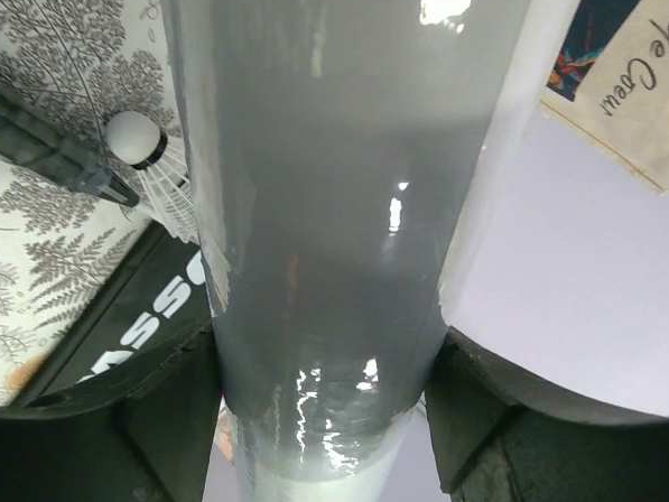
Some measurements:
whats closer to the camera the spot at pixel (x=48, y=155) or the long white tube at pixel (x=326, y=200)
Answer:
long white tube at pixel (x=326, y=200)
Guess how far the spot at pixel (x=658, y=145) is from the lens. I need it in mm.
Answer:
312
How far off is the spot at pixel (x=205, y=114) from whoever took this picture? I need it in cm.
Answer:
7
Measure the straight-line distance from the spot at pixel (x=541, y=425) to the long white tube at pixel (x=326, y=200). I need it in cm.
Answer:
5
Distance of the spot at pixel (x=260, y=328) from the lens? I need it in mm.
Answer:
95
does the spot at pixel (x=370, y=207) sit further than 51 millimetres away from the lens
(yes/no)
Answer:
yes
